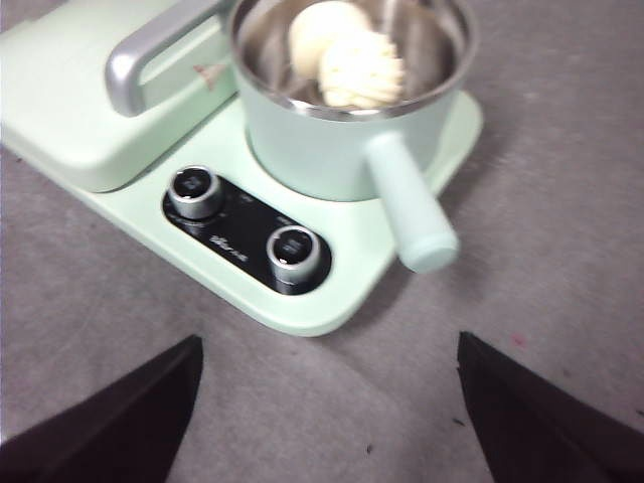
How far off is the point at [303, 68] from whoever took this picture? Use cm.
32.9 cm.
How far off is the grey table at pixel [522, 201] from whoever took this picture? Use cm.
40.2 cm.
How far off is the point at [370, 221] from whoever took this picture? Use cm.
32.0 cm.
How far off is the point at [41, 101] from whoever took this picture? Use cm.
32.5 cm.
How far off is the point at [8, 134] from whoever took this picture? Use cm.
33.2 cm.
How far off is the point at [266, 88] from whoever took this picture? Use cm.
26.1 cm.
